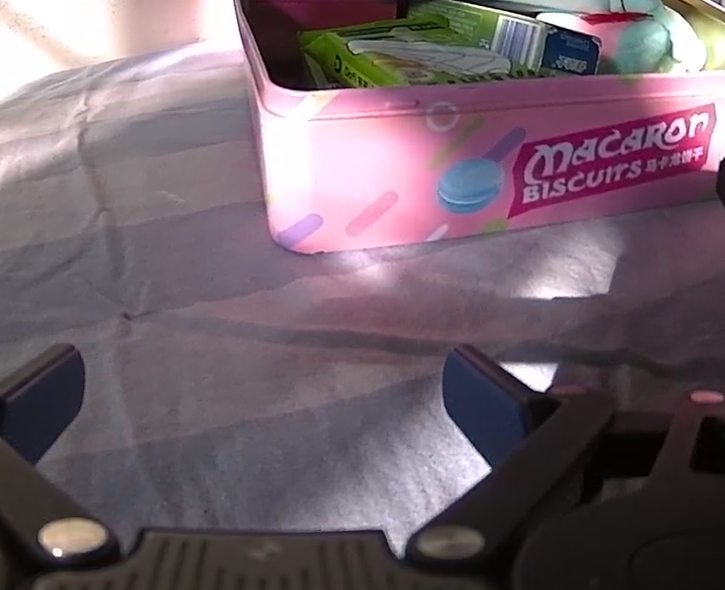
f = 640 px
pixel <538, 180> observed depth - 10 inches.
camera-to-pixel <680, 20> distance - 13 inches.
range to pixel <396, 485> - 7 inches.
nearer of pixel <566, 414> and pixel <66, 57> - Pixel <566, 414>.
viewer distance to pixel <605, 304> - 10 inches.
